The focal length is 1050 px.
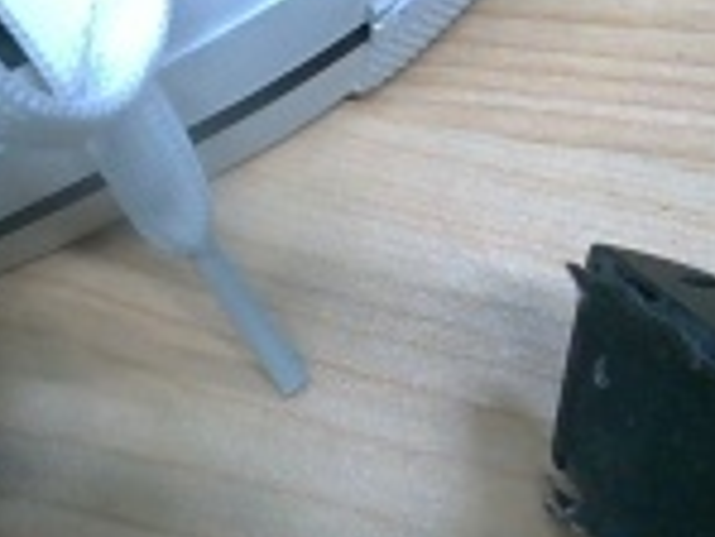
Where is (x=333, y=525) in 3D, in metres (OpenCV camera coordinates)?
(-0.003, 0.026, 0.106)

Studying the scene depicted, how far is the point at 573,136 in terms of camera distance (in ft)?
0.44

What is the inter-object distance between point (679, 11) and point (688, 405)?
82 millimetres

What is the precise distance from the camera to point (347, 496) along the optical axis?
0.353ft

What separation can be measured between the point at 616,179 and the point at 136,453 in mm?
66

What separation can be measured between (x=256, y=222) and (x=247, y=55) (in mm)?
21

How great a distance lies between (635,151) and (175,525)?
7.2 centimetres

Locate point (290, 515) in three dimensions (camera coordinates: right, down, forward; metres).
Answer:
(-0.007, 0.025, 0.106)

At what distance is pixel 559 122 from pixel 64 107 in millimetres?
73

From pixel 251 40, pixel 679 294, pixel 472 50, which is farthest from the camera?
pixel 472 50

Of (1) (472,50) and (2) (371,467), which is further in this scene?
(1) (472,50)

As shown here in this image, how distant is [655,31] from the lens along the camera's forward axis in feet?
0.48

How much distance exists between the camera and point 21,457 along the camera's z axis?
10.4cm

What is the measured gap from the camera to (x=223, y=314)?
115 millimetres

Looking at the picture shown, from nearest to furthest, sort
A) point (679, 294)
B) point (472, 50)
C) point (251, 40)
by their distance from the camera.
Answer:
point (679, 294) → point (251, 40) → point (472, 50)

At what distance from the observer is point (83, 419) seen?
107 mm

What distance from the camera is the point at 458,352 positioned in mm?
117

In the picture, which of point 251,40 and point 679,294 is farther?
point 251,40

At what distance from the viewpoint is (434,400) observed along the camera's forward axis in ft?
0.37

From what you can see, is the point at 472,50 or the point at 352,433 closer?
the point at 352,433

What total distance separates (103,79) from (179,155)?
1.8 cm

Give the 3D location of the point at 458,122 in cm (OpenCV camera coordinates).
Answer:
(1.1, -1.8, 13.3)

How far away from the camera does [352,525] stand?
0.11 meters
